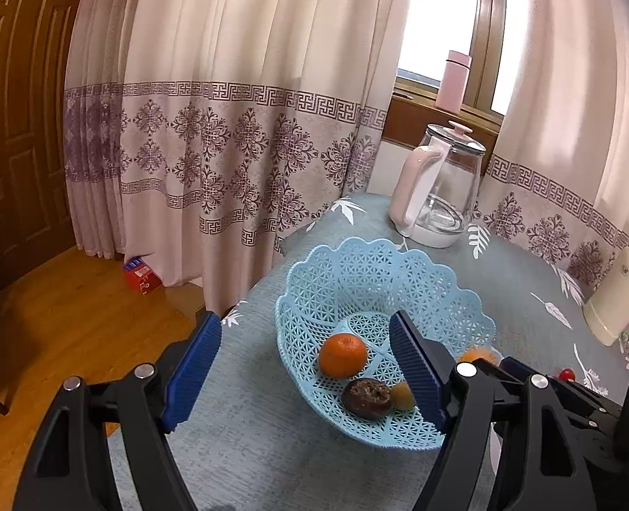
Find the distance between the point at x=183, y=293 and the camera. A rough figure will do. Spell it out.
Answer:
one thousand eighty-six millimetres
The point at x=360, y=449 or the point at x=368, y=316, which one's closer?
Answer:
the point at x=360, y=449
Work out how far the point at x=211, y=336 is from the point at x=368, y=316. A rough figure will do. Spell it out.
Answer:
two hundred nine millimetres
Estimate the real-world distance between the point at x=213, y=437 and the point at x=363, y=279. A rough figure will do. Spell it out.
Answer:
two hundred fourteen millimetres
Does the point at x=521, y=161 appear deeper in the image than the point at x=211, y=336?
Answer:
yes
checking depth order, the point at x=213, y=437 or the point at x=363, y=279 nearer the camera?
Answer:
the point at x=213, y=437
